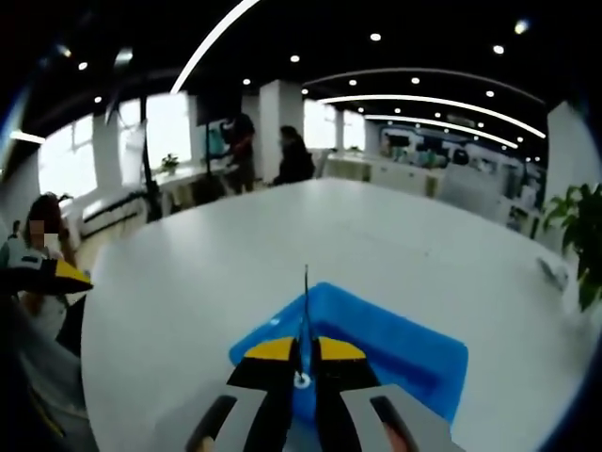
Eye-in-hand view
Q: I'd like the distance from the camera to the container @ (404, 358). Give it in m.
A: 0.15 meters.
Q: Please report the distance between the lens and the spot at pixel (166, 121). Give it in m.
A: 2.89 meters.
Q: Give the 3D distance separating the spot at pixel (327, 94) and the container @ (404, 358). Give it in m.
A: 5.80 meters.
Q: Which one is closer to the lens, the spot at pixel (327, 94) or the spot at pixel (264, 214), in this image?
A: The spot at pixel (264, 214).
